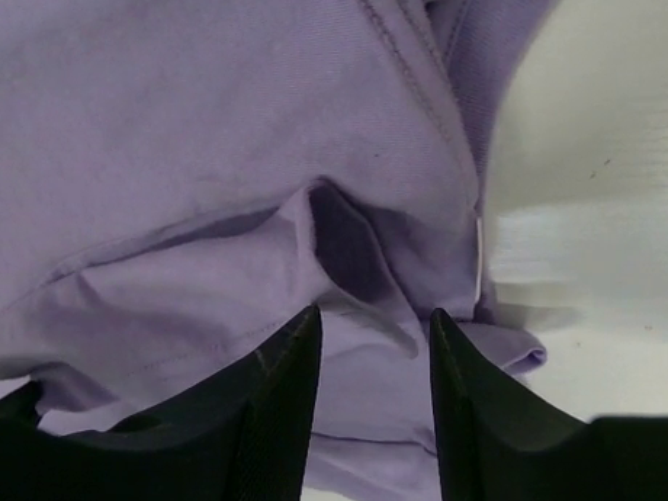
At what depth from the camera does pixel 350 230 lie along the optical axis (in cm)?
16.6

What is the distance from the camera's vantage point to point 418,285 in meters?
0.174

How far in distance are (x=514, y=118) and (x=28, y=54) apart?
0.146m

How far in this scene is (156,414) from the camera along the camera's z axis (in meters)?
0.084

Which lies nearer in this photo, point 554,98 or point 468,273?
point 554,98

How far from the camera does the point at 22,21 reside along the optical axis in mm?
171

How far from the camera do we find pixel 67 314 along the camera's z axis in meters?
0.237

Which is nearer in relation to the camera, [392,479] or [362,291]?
[362,291]

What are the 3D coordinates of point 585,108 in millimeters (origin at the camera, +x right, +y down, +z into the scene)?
(61, -35, 132)

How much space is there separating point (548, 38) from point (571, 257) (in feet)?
0.206

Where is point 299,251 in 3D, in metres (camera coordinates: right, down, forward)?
(-0.010, 0.000, 0.172)

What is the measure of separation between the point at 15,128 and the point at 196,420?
16.9 centimetres

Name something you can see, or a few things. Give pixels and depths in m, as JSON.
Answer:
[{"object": "lavender t-shirt", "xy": [180, 119], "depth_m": 0.177}]

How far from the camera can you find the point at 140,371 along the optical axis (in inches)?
9.26

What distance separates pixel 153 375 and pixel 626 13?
20.5 centimetres

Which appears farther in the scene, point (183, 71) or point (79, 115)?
point (79, 115)

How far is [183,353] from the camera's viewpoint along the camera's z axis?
0.227m

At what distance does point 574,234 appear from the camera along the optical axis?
15.3 centimetres
